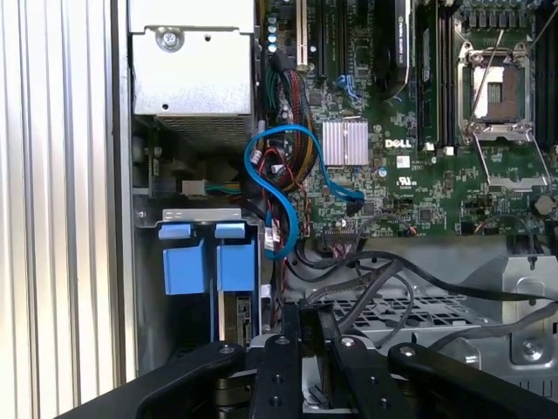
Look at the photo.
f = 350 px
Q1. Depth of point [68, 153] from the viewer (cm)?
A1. 33.2 centimeters

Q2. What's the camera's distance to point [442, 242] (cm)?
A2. 36.0 centimeters

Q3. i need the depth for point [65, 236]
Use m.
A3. 0.332 meters

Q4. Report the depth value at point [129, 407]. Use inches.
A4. 3.1 inches

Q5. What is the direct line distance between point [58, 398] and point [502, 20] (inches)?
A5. 22.6 inches

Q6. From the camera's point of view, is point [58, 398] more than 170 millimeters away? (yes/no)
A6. yes

